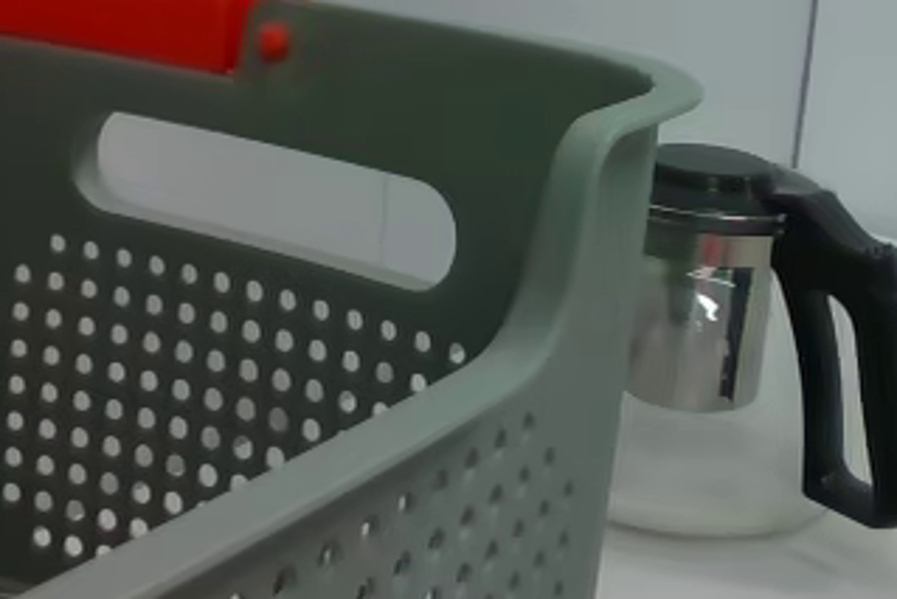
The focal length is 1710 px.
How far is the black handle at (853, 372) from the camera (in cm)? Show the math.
Physical size ≈ 10.9 cm
Edges: (829, 192), (875, 526)
Size in the image = sqrt((875 - 829)^2 + (526 - 192)^2) = 337 px
Depth = focal length * physical size / size in the image = 1710 * 10.9 / 337 = 55.3 cm
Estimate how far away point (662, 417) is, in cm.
59.0
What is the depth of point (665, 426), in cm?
59.0
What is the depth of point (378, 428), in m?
0.245
